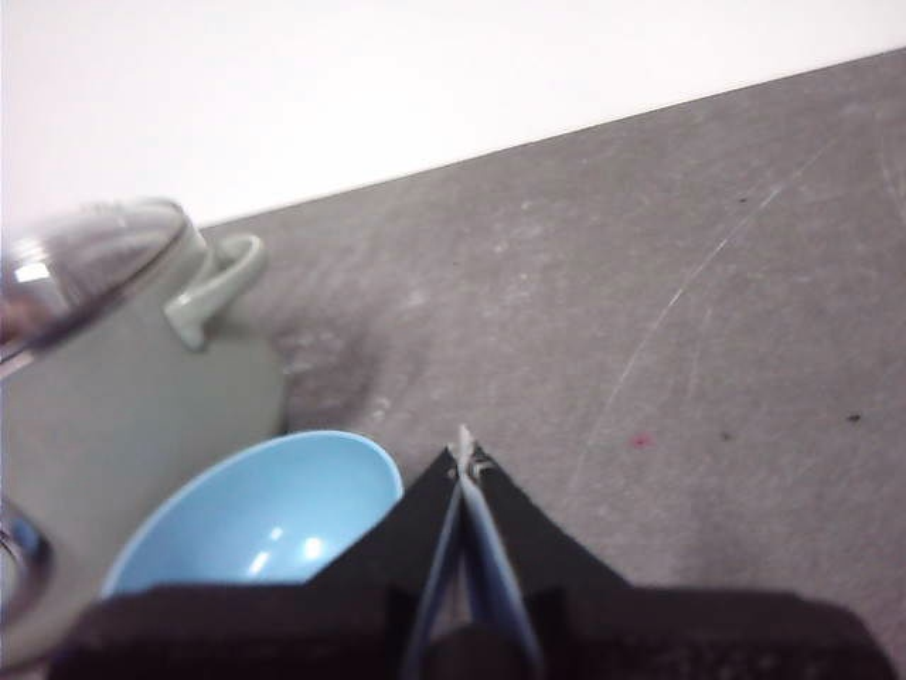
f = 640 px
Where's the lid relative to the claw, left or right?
left
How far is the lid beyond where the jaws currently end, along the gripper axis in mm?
275
